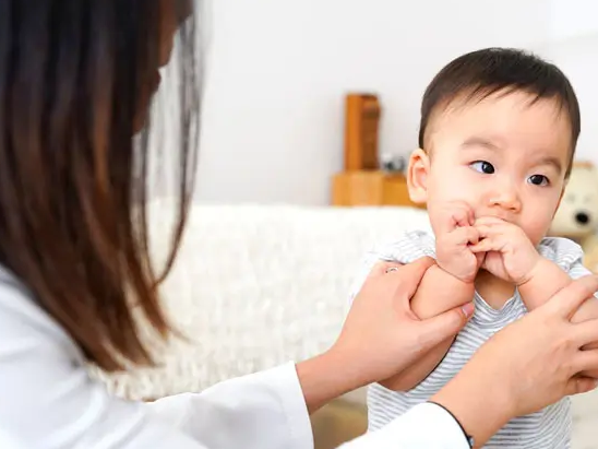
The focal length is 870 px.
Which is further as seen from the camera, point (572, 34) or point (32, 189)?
point (572, 34)

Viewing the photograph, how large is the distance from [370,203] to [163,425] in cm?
301

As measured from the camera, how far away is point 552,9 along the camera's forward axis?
4.39 metres

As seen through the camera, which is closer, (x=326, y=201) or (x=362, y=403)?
(x=362, y=403)

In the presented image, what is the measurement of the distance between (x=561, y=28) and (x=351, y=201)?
61.1 inches

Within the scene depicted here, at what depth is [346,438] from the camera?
4.85 ft

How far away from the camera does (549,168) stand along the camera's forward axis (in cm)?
89

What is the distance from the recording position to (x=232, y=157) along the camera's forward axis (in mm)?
3491

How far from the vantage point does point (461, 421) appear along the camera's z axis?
2.33ft

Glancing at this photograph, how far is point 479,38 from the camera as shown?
4.22 meters

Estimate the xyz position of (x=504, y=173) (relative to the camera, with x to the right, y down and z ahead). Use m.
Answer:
(0.21, -0.05, 0.88)

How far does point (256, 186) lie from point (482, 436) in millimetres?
2907

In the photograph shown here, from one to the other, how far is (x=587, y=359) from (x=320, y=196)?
120 inches

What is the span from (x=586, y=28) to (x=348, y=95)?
131cm

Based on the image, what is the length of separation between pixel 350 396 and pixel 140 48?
104cm

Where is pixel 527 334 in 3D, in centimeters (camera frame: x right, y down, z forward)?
(20, 10, 76)

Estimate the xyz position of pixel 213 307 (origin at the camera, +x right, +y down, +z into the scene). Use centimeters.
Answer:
(-15, 15, 156)

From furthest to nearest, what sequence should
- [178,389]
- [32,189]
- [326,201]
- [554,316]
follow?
[326,201]
[178,389]
[554,316]
[32,189]

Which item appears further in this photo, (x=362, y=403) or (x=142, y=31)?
(x=362, y=403)

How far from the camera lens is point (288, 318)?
5.33 ft

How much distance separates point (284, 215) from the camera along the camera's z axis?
1.88 metres

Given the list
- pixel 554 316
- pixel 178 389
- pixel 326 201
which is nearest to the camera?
pixel 554 316

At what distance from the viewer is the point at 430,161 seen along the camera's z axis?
95 centimetres
